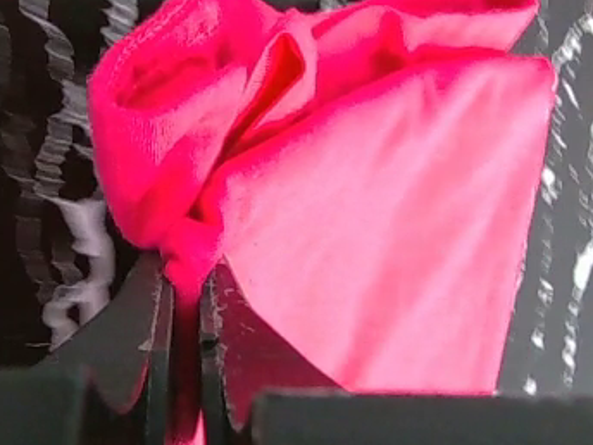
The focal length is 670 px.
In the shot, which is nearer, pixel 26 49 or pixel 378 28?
pixel 26 49

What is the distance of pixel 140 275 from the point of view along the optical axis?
0.120 meters

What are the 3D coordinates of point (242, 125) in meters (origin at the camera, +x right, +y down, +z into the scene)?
(-0.013, -0.023, 0.158)

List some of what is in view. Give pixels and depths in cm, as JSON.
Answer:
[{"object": "cloth", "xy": [371, 188], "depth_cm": 21.1}]

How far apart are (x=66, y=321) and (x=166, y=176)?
111 mm

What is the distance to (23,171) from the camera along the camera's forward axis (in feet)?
0.644

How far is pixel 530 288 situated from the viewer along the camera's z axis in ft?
1.321

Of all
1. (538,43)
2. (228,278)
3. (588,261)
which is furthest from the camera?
(588,261)

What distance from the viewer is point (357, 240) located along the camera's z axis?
21.2 cm

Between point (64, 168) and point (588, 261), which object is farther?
point (588, 261)

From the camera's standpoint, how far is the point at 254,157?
0.533 ft

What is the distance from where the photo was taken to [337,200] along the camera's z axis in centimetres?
19.8

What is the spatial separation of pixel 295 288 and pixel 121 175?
76 mm

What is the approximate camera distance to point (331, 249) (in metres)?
0.203

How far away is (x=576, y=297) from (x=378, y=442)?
44.0cm

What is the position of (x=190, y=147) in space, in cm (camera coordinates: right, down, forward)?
(-2.2, -1.6, 13.8)

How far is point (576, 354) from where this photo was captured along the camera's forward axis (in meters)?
0.463

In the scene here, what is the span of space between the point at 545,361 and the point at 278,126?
328 mm
